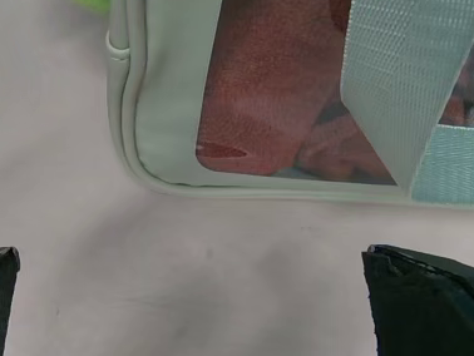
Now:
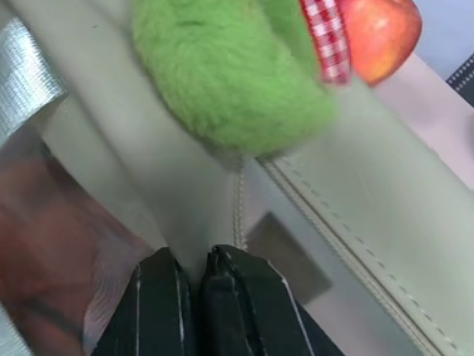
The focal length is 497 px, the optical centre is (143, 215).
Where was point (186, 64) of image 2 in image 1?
out of view
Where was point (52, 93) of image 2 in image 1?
out of view
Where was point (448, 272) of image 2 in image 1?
out of view
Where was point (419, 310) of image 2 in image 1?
out of view
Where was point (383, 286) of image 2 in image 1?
out of view
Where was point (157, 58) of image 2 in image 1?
out of view
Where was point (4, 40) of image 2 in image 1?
out of view
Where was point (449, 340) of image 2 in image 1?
out of view
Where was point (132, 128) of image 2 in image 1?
out of view
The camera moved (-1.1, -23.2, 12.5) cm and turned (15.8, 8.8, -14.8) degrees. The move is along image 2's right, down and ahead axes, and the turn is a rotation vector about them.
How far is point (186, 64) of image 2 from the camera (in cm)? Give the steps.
Match in image 1: out of view, so can't triangulate
Depth ≈ 9.0 cm
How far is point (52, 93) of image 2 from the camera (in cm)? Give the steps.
Match in image 1: out of view, so can't triangulate
Depth ≈ 9.6 cm
